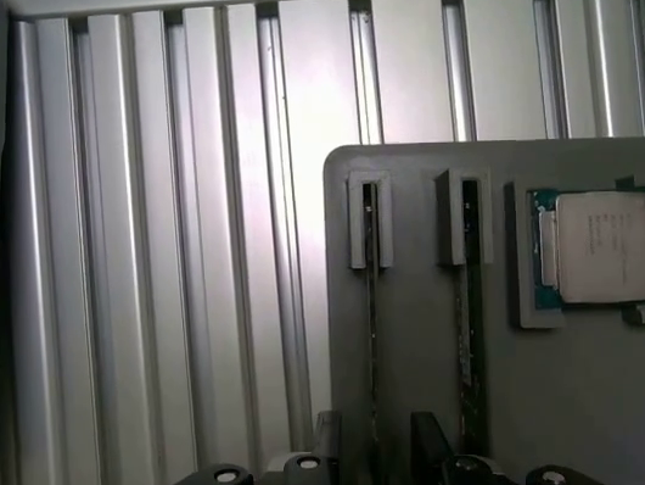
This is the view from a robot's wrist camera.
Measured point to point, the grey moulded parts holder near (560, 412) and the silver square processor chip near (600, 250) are 6.7 centimetres apart.
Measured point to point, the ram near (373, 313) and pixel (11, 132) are 16.8 centimetres apart.
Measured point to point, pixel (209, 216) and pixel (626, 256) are 16.5 centimetres apart.
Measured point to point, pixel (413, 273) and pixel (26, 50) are 18.7 centimetres apart.
